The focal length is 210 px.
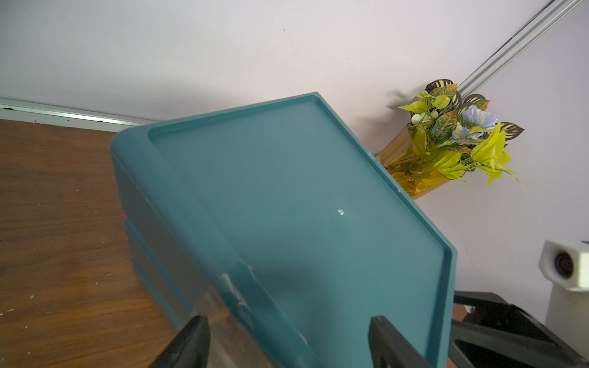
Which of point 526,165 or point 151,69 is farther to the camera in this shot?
point 526,165

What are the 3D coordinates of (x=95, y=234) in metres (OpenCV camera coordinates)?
(-0.239, 0.057, 0.255)

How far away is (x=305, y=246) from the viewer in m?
0.131

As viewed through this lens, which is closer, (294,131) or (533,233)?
(294,131)

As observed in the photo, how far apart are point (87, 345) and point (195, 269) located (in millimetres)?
224

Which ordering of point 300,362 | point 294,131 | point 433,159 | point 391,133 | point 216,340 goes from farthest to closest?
1. point 391,133
2. point 433,159
3. point 294,131
4. point 216,340
5. point 300,362

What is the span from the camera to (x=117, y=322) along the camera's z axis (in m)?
0.223

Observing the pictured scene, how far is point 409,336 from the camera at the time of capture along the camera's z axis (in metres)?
0.133

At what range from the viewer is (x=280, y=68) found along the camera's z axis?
39.1cm

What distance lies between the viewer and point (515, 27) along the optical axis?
512 millimetres

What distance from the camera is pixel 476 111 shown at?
17.01 inches

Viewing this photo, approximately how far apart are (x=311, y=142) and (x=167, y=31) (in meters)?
0.262

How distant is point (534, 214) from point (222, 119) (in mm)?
725

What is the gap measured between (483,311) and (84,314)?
39.8 centimetres

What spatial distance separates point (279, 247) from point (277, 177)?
0.045 metres

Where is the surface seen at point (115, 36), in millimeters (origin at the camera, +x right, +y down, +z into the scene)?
(-226, -174, 279)

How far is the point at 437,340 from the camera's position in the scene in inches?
5.33

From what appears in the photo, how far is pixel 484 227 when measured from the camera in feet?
1.894

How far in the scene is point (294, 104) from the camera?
207mm

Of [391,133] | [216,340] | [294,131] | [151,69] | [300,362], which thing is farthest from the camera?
[391,133]

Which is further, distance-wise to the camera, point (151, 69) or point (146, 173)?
point (151, 69)

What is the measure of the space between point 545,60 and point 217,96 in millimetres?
741

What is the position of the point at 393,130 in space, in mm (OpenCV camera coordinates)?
(310, -155, 679)
